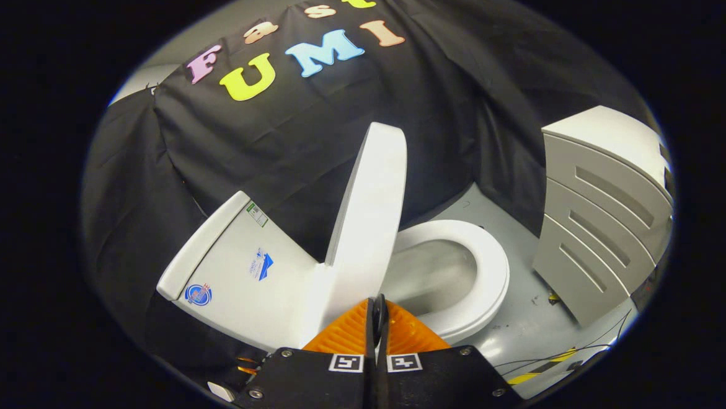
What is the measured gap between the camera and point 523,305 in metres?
0.482

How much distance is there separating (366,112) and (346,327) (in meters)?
1.063

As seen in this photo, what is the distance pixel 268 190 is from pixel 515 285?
1.271m

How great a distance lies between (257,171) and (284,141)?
23.0cm

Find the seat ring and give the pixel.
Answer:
(473,276)

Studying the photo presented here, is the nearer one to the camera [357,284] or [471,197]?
[357,284]

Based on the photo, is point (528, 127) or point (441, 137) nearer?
point (528, 127)

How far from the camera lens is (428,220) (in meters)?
1.142

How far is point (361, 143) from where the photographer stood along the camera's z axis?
3.279 feet

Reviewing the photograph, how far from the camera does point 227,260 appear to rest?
0.309 metres

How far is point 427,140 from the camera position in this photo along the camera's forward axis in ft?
3.418

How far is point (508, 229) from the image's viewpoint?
2.656ft

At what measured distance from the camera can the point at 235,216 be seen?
39.2 cm

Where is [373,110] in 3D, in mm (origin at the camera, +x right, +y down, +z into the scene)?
(45, -564, 953)

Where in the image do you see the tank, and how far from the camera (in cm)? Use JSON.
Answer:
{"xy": [237, 264], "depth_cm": 32.8}

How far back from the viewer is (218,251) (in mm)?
299

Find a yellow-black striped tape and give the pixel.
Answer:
(541, 368)

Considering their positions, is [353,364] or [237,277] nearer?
[353,364]

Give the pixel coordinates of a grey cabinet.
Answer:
[603, 215]

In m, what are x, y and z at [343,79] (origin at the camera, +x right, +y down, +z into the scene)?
(-0.117, -0.758, 0.880)

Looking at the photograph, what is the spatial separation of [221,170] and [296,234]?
0.611 meters
